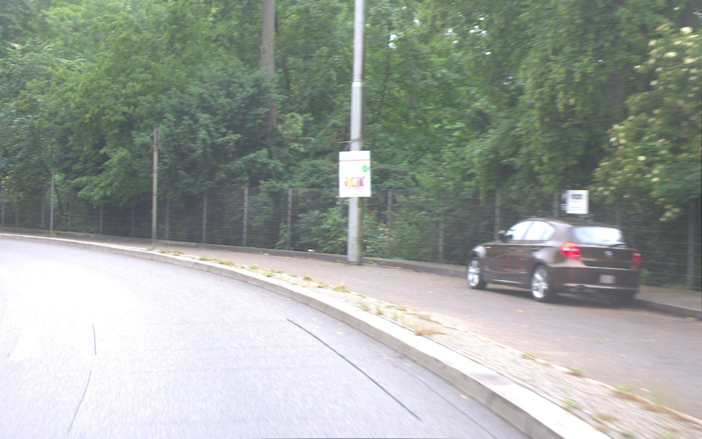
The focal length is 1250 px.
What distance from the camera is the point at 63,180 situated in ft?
177

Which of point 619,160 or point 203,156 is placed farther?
point 203,156

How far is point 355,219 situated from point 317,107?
13305mm

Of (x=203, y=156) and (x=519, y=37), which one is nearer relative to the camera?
(x=519, y=37)

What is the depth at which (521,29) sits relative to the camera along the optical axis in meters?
30.0

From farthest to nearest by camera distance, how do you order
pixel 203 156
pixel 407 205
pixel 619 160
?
pixel 203 156
pixel 407 205
pixel 619 160

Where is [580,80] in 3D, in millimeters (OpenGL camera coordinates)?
(4783, 2757, -25828)

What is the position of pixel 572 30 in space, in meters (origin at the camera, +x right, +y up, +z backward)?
(4.61, 3.78, -25.81)

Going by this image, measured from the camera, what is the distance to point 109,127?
4775 cm

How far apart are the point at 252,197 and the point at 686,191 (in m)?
21.8

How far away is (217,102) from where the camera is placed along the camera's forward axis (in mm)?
41965

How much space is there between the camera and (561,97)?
2683 cm

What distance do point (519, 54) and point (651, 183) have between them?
7.96 m

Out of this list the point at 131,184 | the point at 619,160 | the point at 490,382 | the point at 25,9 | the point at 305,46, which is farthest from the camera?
the point at 25,9

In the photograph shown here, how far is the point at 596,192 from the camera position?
2665 centimetres

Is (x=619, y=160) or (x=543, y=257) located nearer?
(x=543, y=257)

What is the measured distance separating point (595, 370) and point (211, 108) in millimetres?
31739

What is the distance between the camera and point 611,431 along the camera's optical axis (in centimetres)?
743

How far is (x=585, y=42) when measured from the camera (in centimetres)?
2556

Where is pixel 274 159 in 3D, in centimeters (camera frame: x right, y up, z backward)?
(-242, 181, -4105)

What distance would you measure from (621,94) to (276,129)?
53.1 ft

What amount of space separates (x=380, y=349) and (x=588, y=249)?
873cm

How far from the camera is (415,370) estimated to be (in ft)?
36.2
